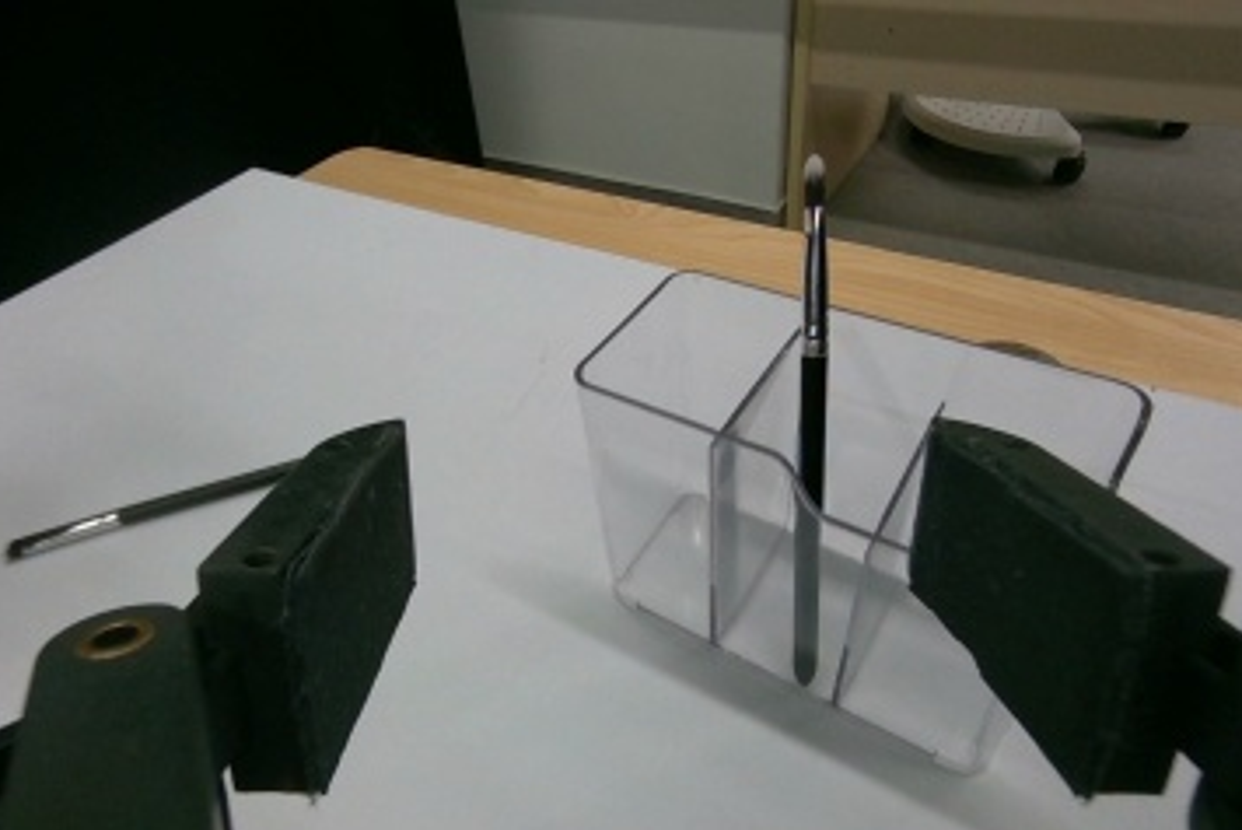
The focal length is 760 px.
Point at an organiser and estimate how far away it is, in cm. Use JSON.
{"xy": [687, 376], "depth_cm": 24.7}
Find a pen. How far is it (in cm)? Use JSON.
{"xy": [99, 523], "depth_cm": 31.9}
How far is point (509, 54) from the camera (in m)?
1.59
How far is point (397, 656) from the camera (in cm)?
26.1
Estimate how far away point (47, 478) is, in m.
0.35
